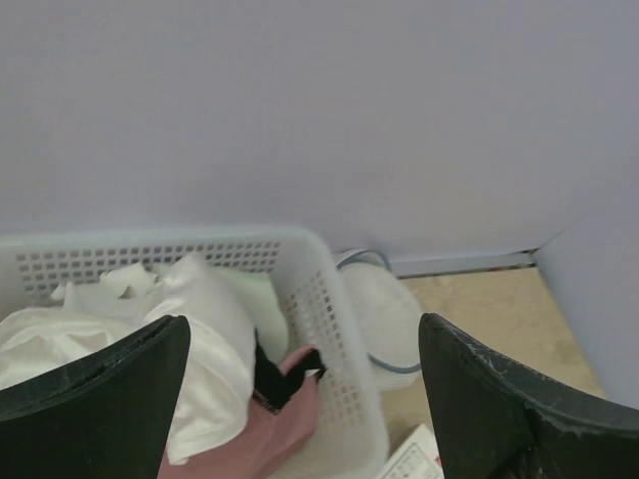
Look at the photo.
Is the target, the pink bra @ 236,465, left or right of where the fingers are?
Left
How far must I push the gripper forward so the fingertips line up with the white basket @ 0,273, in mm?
158 mm
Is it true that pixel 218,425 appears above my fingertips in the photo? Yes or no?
No
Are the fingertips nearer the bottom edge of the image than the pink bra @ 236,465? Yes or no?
No
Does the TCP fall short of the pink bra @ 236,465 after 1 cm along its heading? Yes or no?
Yes
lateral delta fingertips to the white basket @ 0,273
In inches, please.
Left: 10.9 in
